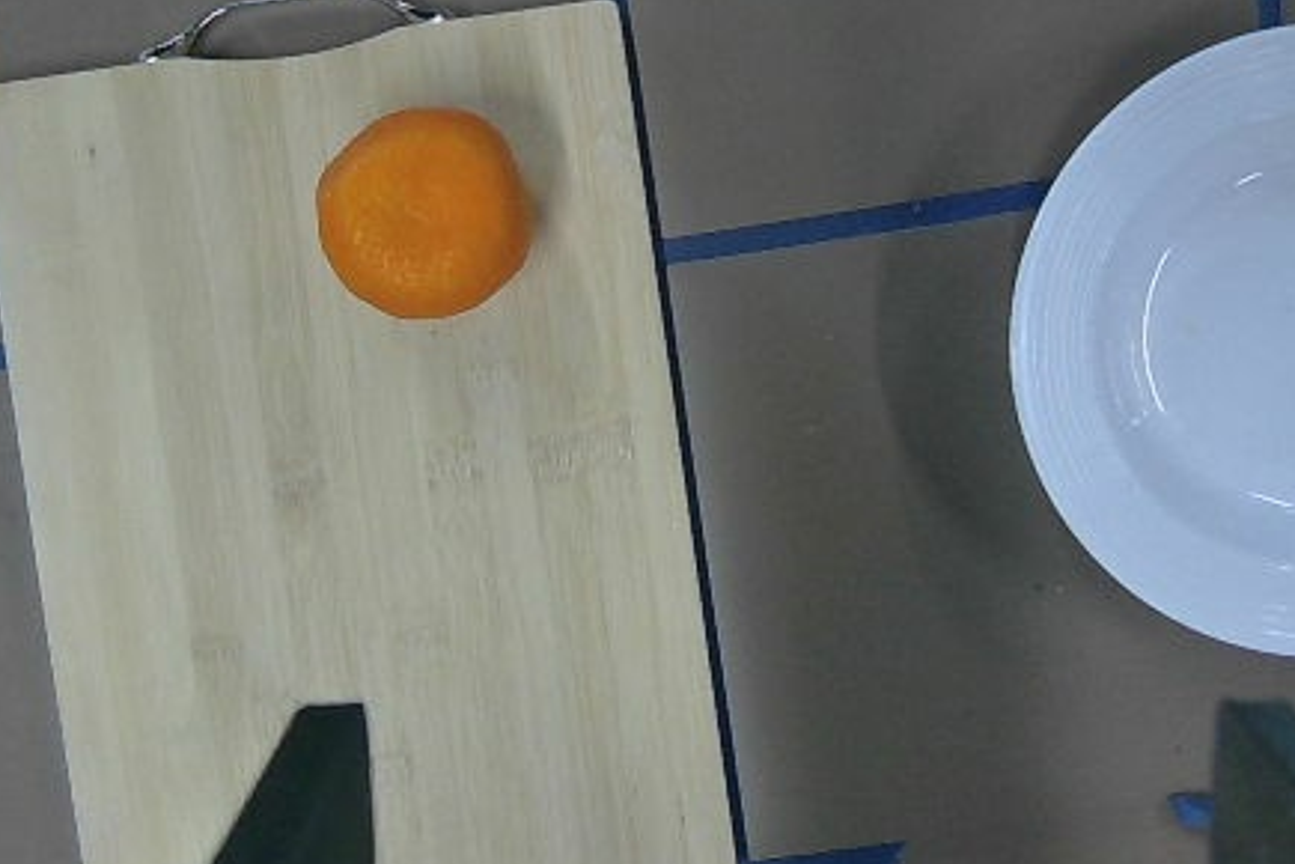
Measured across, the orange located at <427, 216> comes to 6.9 cm.
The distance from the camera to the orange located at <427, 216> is 44.7 cm.
